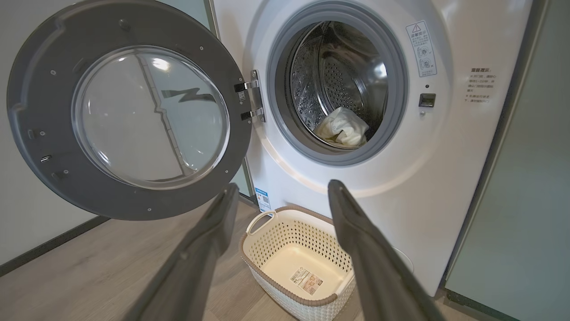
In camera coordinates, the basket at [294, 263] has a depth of sixty-six centimetres.
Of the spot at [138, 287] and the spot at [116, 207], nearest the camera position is the spot at [116, 207].
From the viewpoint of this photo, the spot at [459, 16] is twenty-six centimetres away.
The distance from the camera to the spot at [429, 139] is thirty-six centimetres.
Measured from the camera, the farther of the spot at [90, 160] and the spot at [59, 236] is the spot at [59, 236].
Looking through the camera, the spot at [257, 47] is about fifty-two centimetres away.
